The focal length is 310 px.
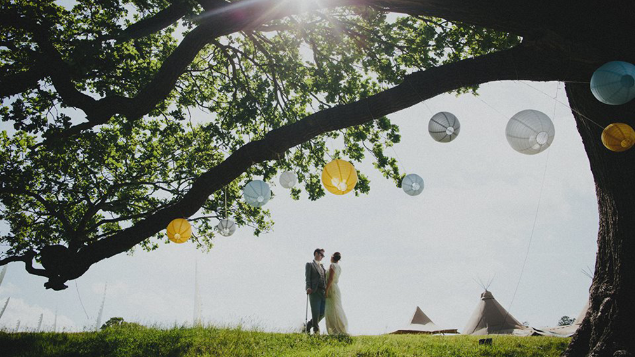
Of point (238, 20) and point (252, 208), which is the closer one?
point (238, 20)

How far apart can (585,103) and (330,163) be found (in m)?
3.69

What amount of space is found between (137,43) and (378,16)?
5.90 m

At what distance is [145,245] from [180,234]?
10.9 meters

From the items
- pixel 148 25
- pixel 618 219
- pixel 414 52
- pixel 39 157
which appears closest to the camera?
pixel 618 219

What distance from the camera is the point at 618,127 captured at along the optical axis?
3844mm

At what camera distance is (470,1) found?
364cm

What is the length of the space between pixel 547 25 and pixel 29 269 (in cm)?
775

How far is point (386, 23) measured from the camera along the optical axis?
24.7 ft

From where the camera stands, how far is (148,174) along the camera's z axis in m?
12.5

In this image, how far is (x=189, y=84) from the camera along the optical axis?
9.79 metres

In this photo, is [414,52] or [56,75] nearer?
[56,75]

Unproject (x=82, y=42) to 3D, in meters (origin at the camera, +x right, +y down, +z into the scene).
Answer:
(-3.47, -2.00, 4.54)

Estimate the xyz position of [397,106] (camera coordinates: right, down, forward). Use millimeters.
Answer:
(1094, -994, 4230)

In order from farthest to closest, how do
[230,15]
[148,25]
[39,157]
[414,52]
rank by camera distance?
[39,157] → [414,52] → [148,25] → [230,15]

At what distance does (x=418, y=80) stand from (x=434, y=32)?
3.88 m

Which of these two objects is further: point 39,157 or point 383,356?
point 39,157

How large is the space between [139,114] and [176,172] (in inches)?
297

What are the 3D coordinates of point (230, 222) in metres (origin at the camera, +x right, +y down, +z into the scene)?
(-1.85, 0.94, 6.52)

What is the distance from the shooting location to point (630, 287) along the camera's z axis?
374 centimetres

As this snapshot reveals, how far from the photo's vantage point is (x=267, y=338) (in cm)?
628

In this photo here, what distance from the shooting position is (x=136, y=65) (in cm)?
830

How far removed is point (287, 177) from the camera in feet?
20.3
